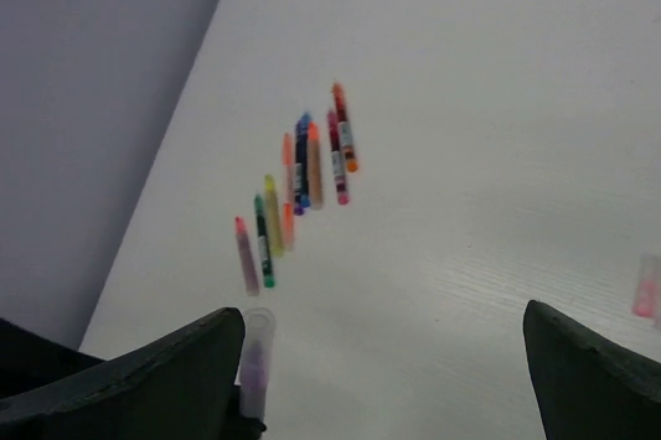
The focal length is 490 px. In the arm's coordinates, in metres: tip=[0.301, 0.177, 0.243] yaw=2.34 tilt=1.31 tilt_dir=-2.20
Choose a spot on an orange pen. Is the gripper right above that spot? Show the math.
Orange pen: at (288, 155)
Going straight down, the gripper lands at: (575, 383)
Gap right in the picture ~ -0.277 m
Gap up in the picture ~ 0.268 m
Picture right, in the arm's axes = (cos(yaw), sin(yaw)) = (cos(2.34), sin(2.34)) = (-0.696, 0.718)
Picture up, in the arm's axes = (-sin(yaw), cos(yaw)) = (-0.718, -0.696)
Move = gap right * picture right + gap up * picture up = -0.277 * (-0.696, 0.718) + 0.268 * (-0.718, -0.696) = (0.000, -0.385) m
Target = tip + move = (0.301, 0.177) + (0.000, -0.385) = (0.301, -0.208) m
Distance to move = sqrt(0.000**2 + (-0.385)**2) = 0.385 m
Lined up (within 0.02 m)? 0.385 >= 0.02, so no
